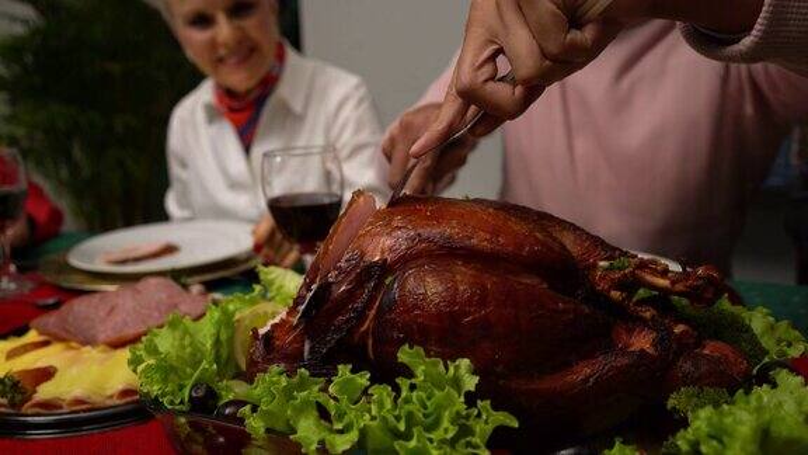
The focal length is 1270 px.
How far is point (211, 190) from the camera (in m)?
2.318
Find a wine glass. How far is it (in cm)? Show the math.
Location: (303, 193)
Endpoints: (298, 146), (310, 261)
Size in pixels = √((310 − 298)² + (261 − 146)²) = 116 px
Actual size ≈ 13.2 cm
Distance from the camera = focal length × actual size / size in pixels = 1270 × 13.2 / 116 = 144.5 cm
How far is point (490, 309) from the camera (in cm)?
100.4
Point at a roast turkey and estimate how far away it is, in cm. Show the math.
Location: (501, 311)
Endpoints: (307, 281), (745, 361)
Size in pixels = √((745 − 307)² + (361 − 281)²) = 445 px
Actual size ≈ 35.9 cm
Distance from the camera = focal length × actual size / size in pixels = 1270 × 35.9 / 445 = 102.5 cm
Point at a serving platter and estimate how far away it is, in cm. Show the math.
Location: (115, 280)
Endpoints: (42, 277), (258, 263)
Size in pixels = √((258 − 42)² + (277 − 263)²) = 216 px
Actual size ≈ 27.5 cm
Distance from the camera = focal length × actual size / size in pixels = 1270 × 27.5 / 216 = 161.7 cm
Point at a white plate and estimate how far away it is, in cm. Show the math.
Location: (178, 233)
Endpoints: (68, 256), (251, 236)
Size in pixels = √((251 − 68)² + (256 − 236)²) = 184 px
Actual size ≈ 25.3 cm
Distance from the camera = focal length × actual size / size in pixels = 1270 × 25.3 / 184 = 174.6 cm
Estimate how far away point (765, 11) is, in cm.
105.8
